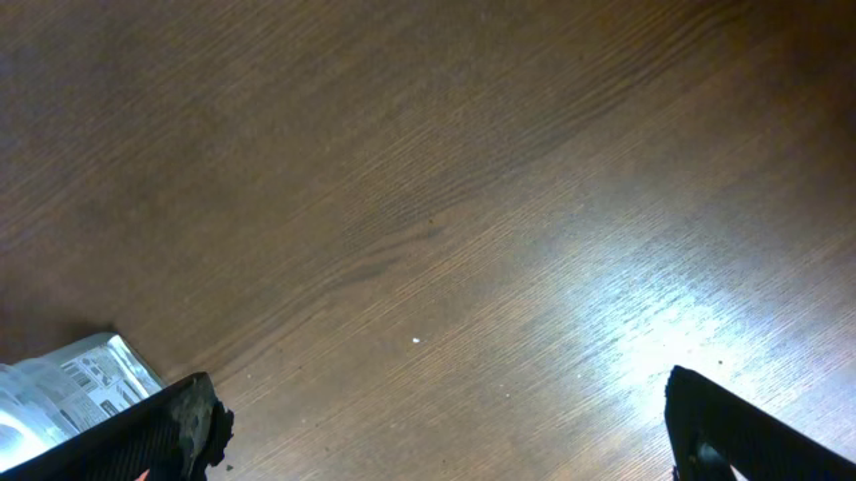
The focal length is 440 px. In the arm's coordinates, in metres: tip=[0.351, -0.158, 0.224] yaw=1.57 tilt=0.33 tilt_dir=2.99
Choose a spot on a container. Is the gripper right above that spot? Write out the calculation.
Container: at (70, 388)
Spot straight below the gripper: (409, 252)
Offset right in the picture: about -0.204 m
Offset up in the picture: about -0.073 m
Picture right, in the arm's axes = (cos(yaw), sin(yaw)) = (cos(1.57), sin(1.57)) = (0.001, 1.000)
Picture up, in the arm's axes = (-sin(yaw), cos(yaw)) = (-1.000, 0.001)
Move = offset right * picture right + offset up * picture up = -0.204 * (0.001, 1.000) + (-0.073) * (-1.000, 0.001) = (0.073, -0.204) m
New position = tip + move = (0.351, -0.158) + (0.073, -0.204) = (0.424, -0.362) m
Length of the move = sqrt(0.073^2 + (-0.204)^2) = 0.217 m
Lined up (within 0.02 m)? 0.217 >= 0.02, so no
